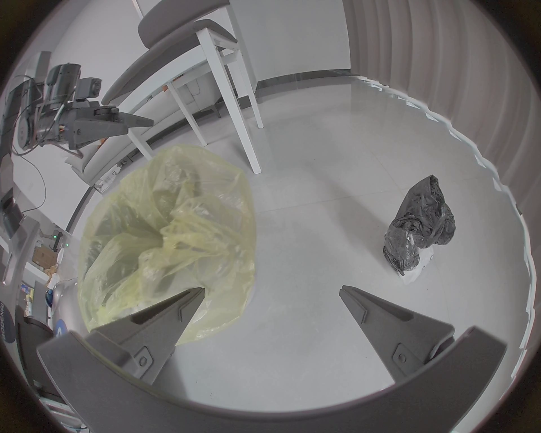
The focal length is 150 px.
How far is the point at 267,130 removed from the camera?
65.2cm

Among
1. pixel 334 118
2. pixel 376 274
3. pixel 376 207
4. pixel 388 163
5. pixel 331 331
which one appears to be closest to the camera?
pixel 331 331

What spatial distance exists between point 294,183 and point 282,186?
0.04 m

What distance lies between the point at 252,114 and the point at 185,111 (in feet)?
1.44

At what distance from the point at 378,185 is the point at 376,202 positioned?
63mm

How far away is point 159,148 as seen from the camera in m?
1.13

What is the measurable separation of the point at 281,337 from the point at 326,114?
90.3cm

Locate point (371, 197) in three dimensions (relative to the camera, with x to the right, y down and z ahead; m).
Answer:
(0.260, -0.050, 0.326)

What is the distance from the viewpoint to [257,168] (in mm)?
463

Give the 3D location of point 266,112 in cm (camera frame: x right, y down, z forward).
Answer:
(-2.3, -67.6, 82.1)

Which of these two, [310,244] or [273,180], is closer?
[310,244]

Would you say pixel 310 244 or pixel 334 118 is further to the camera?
pixel 334 118

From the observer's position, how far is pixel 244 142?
1.268 ft

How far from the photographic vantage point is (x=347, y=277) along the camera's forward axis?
250 millimetres

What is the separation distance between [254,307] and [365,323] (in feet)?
0.82

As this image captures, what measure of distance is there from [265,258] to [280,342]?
0.564ft

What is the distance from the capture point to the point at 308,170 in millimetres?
429

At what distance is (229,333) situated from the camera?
0.24 m

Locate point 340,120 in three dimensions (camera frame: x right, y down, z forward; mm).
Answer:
(334, -456, 572)

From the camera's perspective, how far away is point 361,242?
10.91 inches

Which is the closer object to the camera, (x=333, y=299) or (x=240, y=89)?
(x=333, y=299)

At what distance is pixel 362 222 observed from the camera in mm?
299

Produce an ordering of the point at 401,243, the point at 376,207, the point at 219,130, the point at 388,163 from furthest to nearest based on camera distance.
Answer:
1. the point at 219,130
2. the point at 388,163
3. the point at 376,207
4. the point at 401,243
